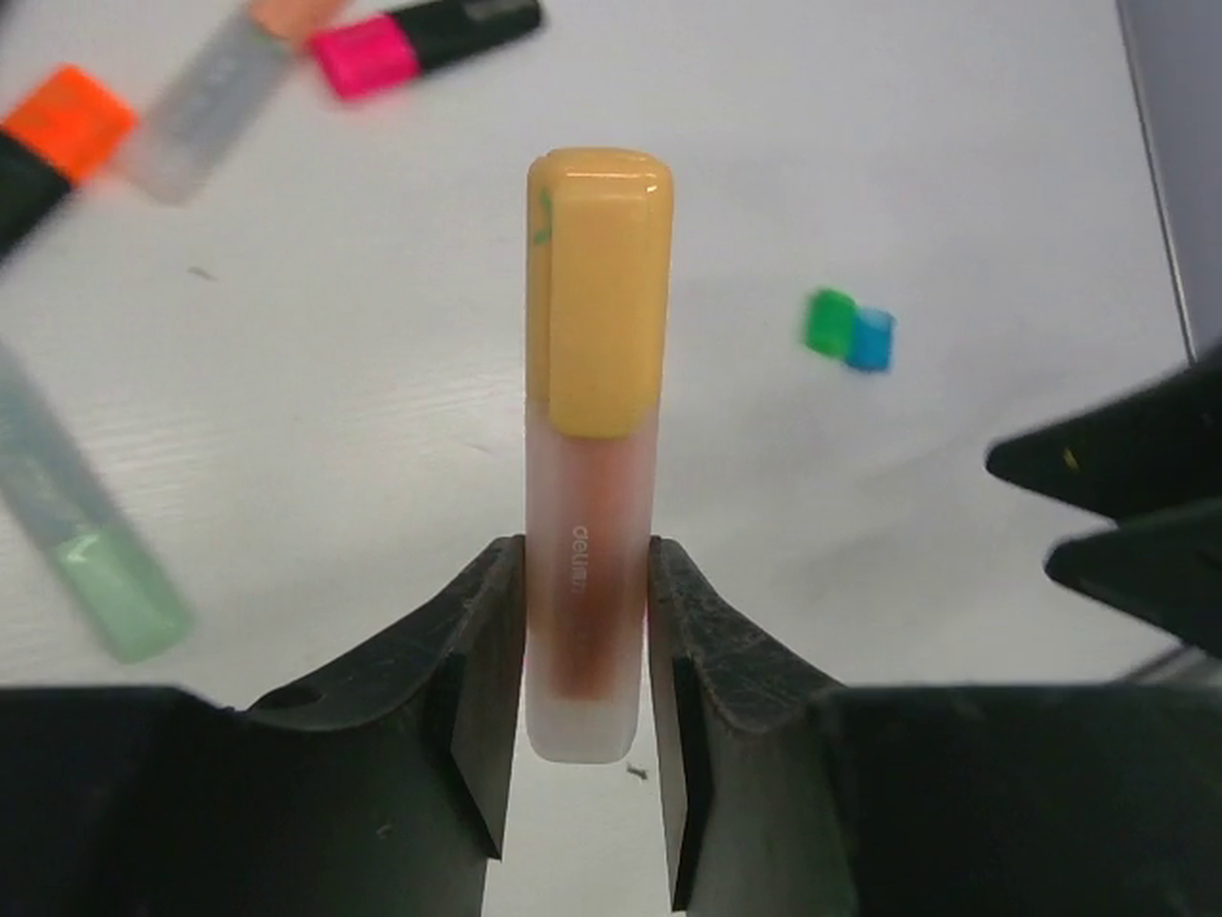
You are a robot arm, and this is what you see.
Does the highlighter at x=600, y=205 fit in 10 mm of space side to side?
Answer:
no
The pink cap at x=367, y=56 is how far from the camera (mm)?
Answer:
Looks like 288 mm.
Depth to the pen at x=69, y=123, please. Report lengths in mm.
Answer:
Its depth is about 243 mm.
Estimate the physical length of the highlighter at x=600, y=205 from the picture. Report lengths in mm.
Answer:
close to 113 mm
